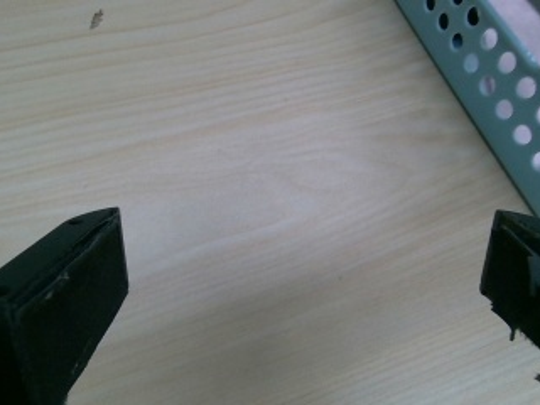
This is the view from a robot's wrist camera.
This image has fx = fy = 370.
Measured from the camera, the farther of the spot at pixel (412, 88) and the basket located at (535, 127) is the spot at pixel (412, 88).
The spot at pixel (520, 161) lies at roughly 17.7 cm from the camera.
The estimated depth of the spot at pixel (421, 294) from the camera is 16.3 cm.
